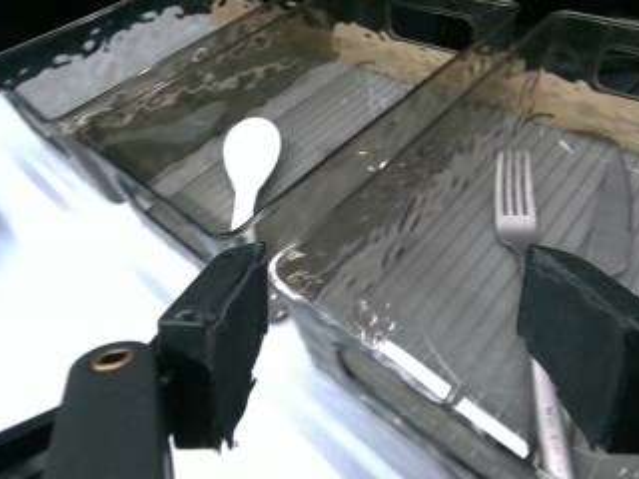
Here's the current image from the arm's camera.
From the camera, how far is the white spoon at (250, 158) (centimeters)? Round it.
32 centimeters.
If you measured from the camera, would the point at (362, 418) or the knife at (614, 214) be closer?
The point at (362, 418).
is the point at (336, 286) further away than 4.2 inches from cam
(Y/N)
Y.
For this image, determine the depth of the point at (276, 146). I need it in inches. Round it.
13 inches.
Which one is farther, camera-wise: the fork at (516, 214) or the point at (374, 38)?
The point at (374, 38).
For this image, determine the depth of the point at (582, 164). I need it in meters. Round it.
0.28 meters.
